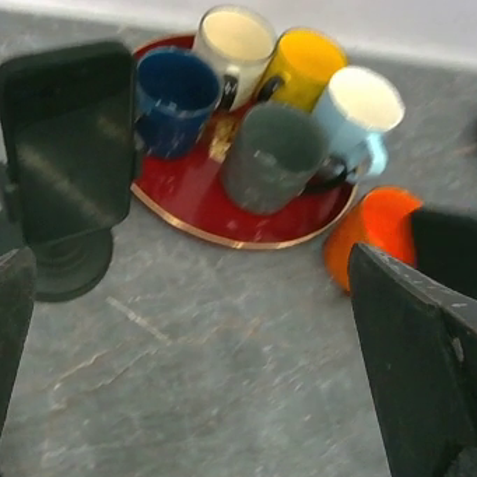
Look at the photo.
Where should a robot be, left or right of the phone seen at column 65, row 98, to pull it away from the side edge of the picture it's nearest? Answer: Right
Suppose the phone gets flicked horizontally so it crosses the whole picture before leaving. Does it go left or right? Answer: Right
